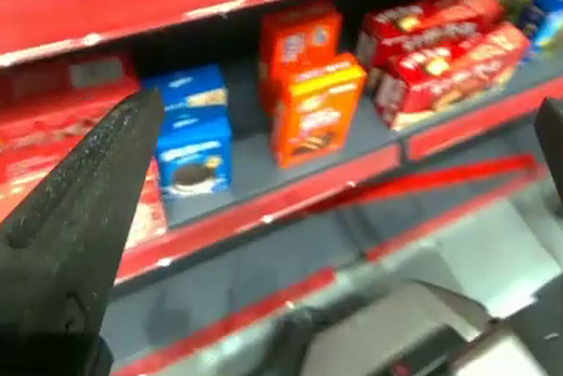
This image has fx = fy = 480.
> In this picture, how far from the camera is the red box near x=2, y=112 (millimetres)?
546
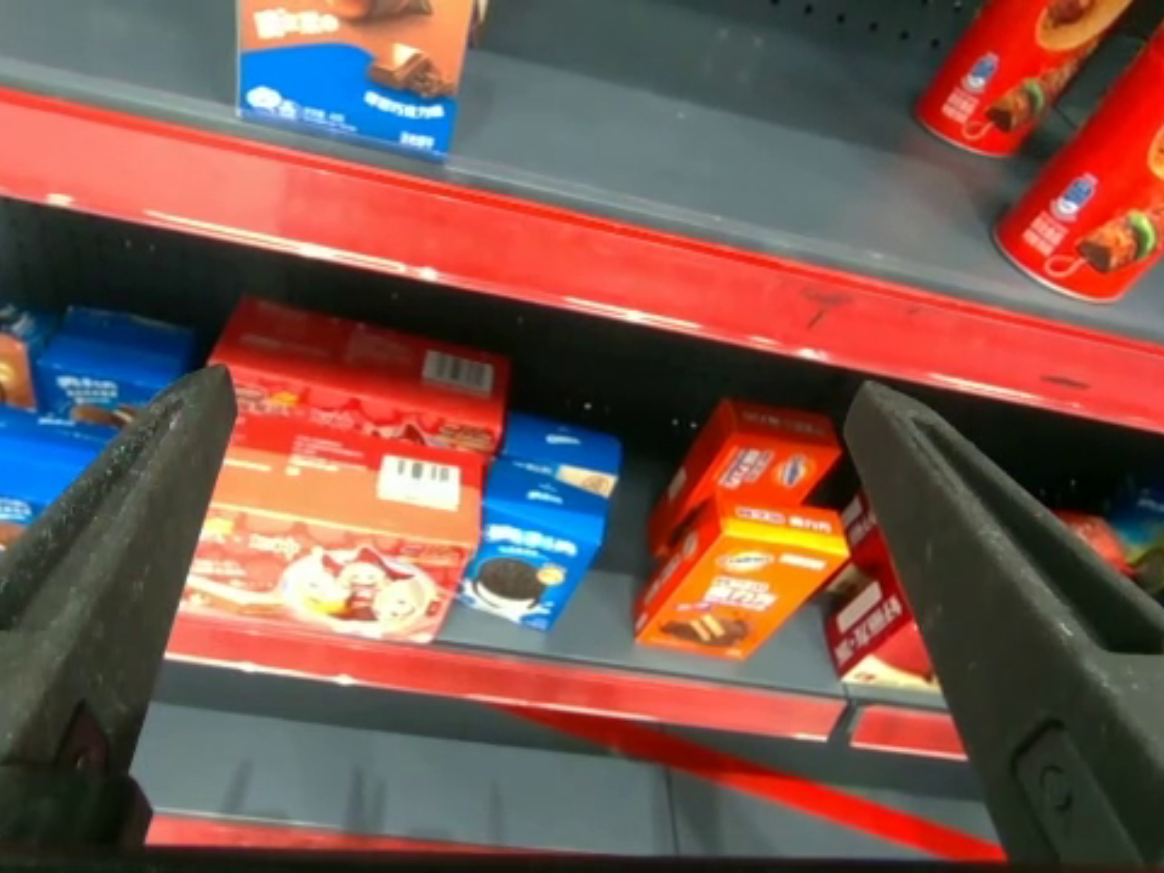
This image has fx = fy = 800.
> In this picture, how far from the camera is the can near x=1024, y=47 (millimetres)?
444
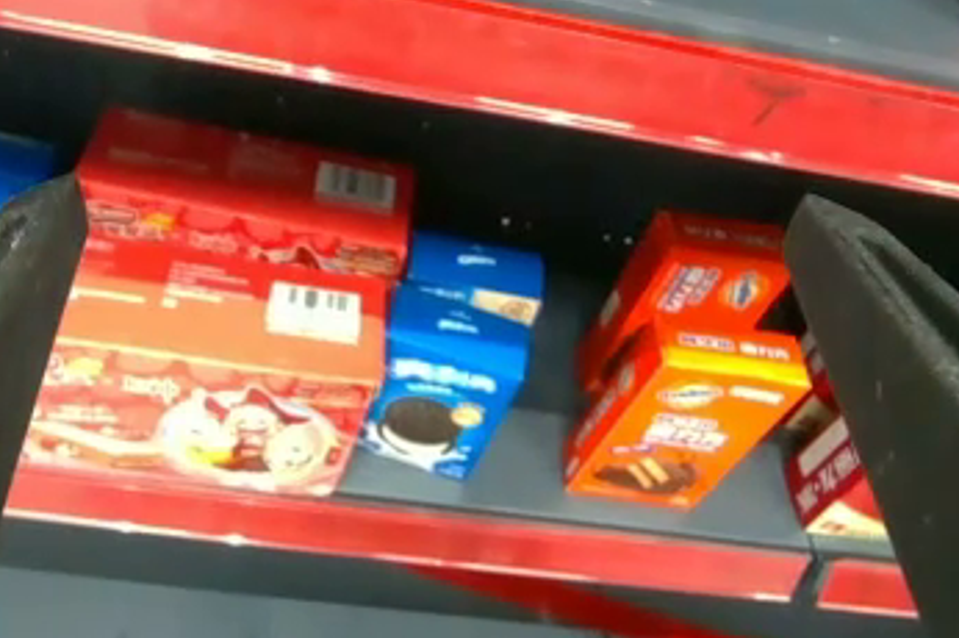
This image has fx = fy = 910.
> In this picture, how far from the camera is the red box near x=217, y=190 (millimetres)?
638
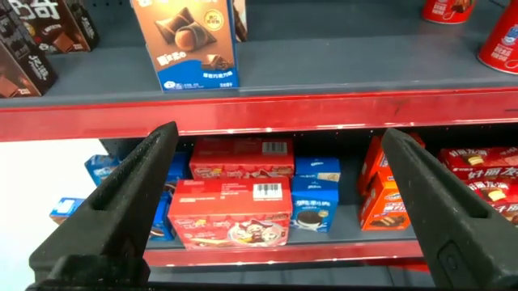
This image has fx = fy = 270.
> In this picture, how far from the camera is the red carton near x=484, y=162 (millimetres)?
597
